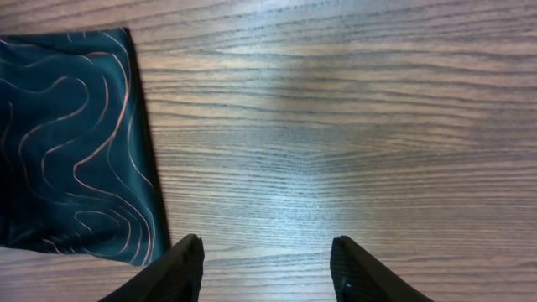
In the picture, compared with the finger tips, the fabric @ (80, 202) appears higher.
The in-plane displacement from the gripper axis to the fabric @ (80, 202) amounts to 165mm to the left and 71mm down.
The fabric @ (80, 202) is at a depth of 239mm.
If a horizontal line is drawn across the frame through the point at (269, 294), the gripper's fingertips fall above it.
